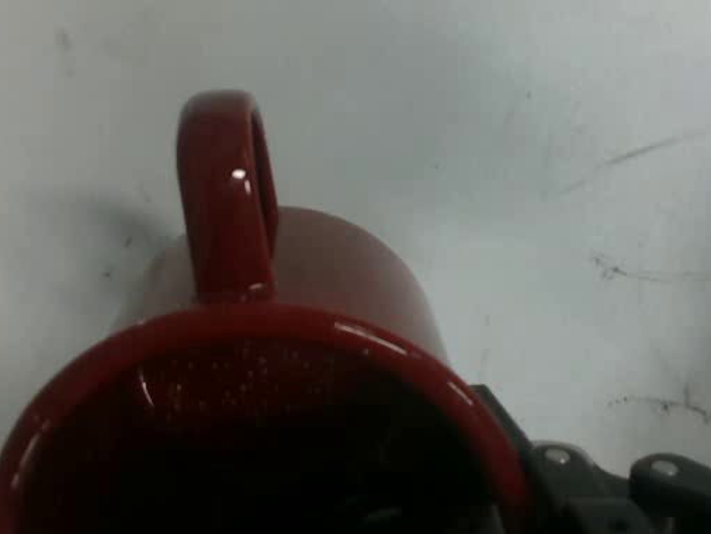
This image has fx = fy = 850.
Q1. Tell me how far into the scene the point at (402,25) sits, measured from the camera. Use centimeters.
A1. Roughly 27.2 cm

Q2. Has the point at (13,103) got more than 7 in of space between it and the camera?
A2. Yes

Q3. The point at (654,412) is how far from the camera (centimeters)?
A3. Roughly 28.4 cm

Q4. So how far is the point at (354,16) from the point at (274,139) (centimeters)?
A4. Roughly 4.7 cm

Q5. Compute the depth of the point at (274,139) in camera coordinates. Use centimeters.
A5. Roughly 27.6 cm

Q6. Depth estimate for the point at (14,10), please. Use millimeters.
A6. Roughly 274 mm

